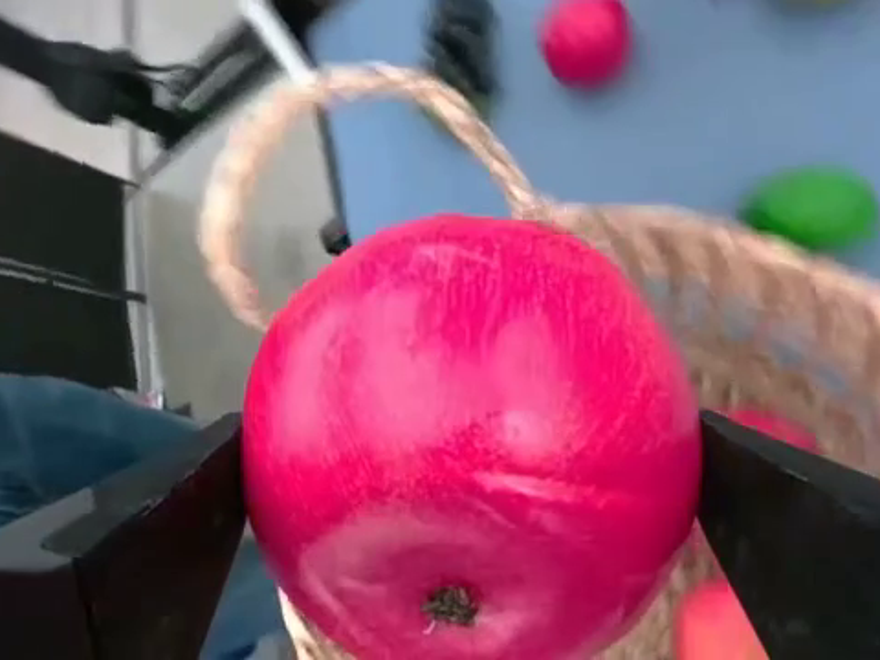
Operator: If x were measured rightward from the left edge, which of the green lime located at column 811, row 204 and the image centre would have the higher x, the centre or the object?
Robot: the object
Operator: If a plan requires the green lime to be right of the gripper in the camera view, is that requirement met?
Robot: yes
